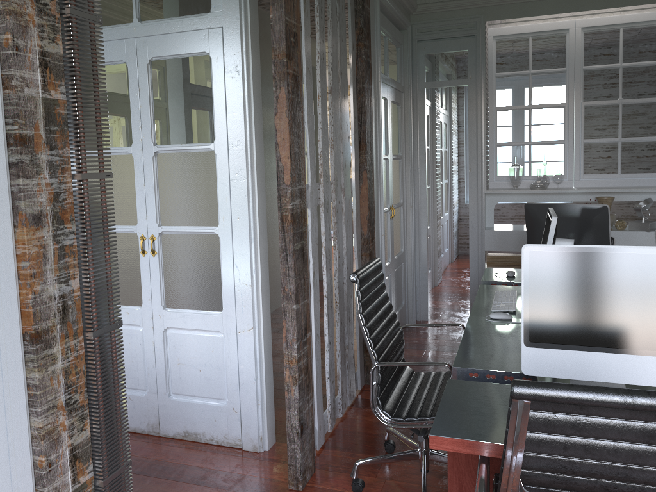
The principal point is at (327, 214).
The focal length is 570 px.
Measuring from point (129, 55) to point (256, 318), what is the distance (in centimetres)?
154

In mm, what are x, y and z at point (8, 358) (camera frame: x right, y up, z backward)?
(-696, -314, -1236)

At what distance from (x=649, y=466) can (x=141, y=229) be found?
2.57 metres

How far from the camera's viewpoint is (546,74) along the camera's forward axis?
5.08m

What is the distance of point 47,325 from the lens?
52.0 inches

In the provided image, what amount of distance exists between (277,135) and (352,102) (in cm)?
117

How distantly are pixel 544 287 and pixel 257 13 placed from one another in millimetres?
1930

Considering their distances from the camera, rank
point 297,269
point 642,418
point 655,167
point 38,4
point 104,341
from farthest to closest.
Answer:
point 655,167 > point 297,269 > point 104,341 > point 38,4 > point 642,418

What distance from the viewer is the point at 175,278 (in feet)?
10.0

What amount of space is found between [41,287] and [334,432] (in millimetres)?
2240

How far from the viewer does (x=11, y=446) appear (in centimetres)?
124

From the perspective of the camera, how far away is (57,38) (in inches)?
53.2

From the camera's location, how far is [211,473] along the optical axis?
278 centimetres

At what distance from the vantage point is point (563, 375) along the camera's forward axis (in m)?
1.77

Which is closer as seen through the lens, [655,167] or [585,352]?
[585,352]

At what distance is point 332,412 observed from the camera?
3145mm

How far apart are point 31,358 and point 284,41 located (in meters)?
1.62

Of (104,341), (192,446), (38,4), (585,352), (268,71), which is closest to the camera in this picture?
(38,4)

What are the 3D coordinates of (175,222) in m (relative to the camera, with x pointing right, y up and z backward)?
(-0.81, -0.04, -3.02)

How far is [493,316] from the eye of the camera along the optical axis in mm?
2692

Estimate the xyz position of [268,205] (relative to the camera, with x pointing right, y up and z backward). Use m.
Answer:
(-0.59, 0.09, -5.69)

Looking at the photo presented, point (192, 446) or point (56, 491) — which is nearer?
point (56, 491)

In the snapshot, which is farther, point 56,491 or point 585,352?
point 585,352
